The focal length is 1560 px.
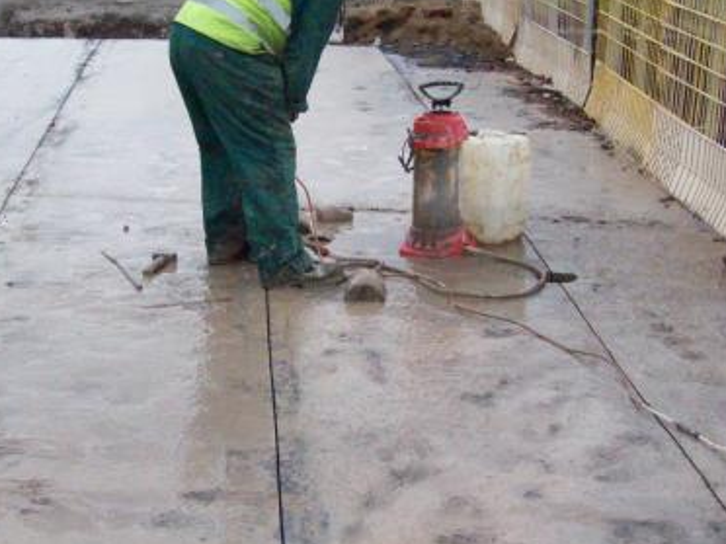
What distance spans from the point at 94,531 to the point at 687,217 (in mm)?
4659

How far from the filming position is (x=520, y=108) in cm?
1135

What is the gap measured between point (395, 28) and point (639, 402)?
381 inches

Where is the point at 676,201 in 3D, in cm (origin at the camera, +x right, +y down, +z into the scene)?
(172, -39, 868)

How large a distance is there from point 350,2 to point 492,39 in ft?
11.8

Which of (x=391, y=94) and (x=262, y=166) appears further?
(x=391, y=94)

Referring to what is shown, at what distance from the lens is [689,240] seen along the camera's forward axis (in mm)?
7897

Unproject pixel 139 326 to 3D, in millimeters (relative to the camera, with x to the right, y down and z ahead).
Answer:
(-918, 225, 6405)

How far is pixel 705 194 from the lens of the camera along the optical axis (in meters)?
8.36

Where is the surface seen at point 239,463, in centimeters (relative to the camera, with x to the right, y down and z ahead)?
(-41, 63, 513)

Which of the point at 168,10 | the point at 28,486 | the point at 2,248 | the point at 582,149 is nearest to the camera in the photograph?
the point at 28,486

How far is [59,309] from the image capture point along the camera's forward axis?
6.60 meters

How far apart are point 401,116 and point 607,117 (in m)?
1.45

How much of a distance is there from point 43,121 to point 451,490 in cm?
629

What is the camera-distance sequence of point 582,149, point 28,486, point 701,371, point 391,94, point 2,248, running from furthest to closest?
point 391,94, point 582,149, point 2,248, point 701,371, point 28,486

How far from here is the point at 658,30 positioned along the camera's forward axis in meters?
9.43

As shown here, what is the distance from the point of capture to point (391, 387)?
5.80 metres

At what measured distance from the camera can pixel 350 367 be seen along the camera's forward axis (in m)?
6.01

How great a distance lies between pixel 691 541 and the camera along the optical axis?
15.2 ft

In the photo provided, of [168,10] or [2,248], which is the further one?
[168,10]

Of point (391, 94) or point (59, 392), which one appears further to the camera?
point (391, 94)

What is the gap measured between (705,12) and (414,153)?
2.14 metres

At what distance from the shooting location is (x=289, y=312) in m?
6.64
